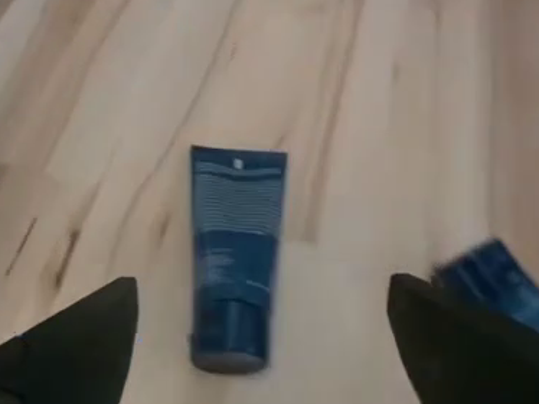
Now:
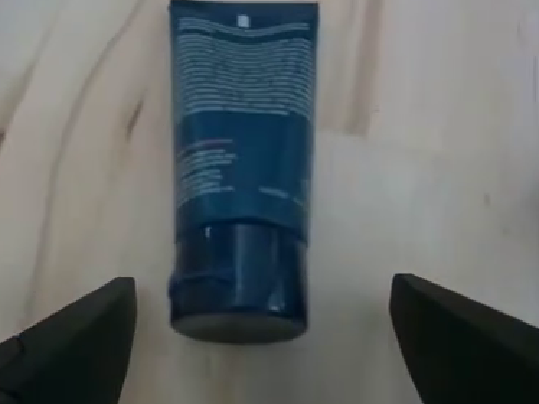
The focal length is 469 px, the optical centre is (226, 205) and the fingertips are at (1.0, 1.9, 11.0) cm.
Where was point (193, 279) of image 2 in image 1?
[203, 333]
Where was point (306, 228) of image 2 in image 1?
[272, 305]
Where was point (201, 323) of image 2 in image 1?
[206, 359]
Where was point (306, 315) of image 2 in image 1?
[268, 356]
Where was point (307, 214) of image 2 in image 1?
[273, 296]
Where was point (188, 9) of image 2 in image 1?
[203, 153]
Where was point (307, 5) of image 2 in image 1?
[280, 154]
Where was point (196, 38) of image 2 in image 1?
[208, 177]
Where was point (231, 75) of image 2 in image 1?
[229, 207]
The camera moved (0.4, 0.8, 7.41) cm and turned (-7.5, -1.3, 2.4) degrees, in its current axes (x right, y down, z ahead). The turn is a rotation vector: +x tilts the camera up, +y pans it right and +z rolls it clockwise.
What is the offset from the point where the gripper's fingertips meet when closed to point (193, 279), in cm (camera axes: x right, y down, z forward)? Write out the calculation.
In image 1: (203, 333)
Lens distortion: small
Without the rotation = (203, 333) rotated by (7.5, 1.3, -2.4) degrees = (218, 270)
Shift in x = 218 - 193 = 25 px
Pixels from centre = 218 - 226 = -8 px
Depth = (focal length × move right - pixels from centre × move ahead) / shift = (469 × 0.4 - (-8) × 7.41) / 25 = (187.6 - (-59.28)) / 25 = 246.88 / 25 = 9.9 cm
Right of the camera = (x - centre x) × depth / focal length = (193 - 226) × 9.9 / 469 = -0.7 cm
Down from the camera = (y - centre y) × depth / focal length = (279 - 205) × 9.9 / 469 = 1.6 cm
Offset = (right, down, depth) - fingertips = (-0.7, 1.6, 9.9) - (1.0, 1.9, 11.0) = (-1.7, -0.3, -1.1) cm
Would closing now pinch that exact spot? yes
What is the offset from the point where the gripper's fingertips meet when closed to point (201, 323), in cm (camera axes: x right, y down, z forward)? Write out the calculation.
In image 1: (206, 359)
Lens distortion: small
Without the rotation = (206, 359) rotated by (7.5, 1.3, -2.4) degrees = (222, 294)
Shift in y = 294 - 323 = -29 px
Pixels from centre = 294 - 205 = 89 px
Depth = (focal length × move down - pixels from centre × move ahead) / shift = (469 × 0.8 - 89 × 7.41) / (-29) = (375.2 - 659.49) / (-29) = -284.29 / (-29) = 9.8 cm
Right of the camera = (x - centre x) × depth / focal length = (201 - 226) × 9.8 / 469 = -0.5 cm
Down from the camera = (y - centre y) × depth / focal length = (323 - 205) × 9.8 / 469 = 2.5 cm
Offset = (right, down, depth) - fingertips = (-0.5, 2.5, 9.8) - (1.0, 1.9, 11.0) = (-1.5, 0.6, -1.2) cm
Would closing now pinch that exact spot? yes
